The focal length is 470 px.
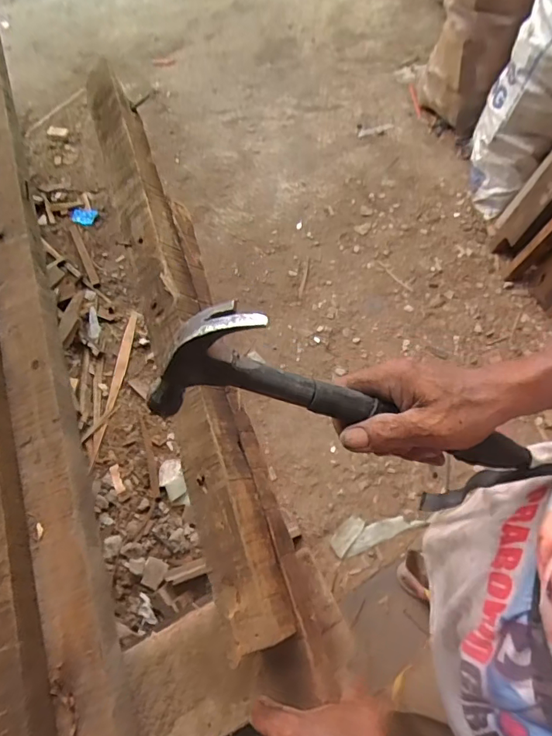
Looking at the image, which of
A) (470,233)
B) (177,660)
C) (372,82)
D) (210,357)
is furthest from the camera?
(372,82)

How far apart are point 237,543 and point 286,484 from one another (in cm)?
94.8

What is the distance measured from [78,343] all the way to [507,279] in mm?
1396

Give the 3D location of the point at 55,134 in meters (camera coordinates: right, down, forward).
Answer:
(-0.891, -0.943, 1.898)

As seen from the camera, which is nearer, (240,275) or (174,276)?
(174,276)

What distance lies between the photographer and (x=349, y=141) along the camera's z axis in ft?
5.967

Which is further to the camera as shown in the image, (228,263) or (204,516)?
(228,263)

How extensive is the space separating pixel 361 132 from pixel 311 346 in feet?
3.046

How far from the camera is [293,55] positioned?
206.0 centimetres

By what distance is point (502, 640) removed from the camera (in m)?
0.348

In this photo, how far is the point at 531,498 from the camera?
404 millimetres

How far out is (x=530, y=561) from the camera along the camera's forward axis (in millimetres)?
361

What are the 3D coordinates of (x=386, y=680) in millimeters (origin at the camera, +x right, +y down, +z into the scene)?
(248, 703, 1056)

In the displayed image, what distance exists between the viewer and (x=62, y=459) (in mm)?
496

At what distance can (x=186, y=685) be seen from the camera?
1.423 feet

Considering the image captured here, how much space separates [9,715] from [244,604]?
20.3cm

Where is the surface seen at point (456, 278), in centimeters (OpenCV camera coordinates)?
(58.4, -28.9, 151.7)

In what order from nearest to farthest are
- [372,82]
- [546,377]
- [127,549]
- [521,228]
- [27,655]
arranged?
[546,377] → [27,655] → [127,549] → [521,228] → [372,82]

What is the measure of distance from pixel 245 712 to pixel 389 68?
7.195 ft

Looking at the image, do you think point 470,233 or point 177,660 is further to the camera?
point 470,233

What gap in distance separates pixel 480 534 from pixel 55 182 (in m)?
1.935

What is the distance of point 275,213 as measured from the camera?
5.613 ft

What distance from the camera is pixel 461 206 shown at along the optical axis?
1.587 meters
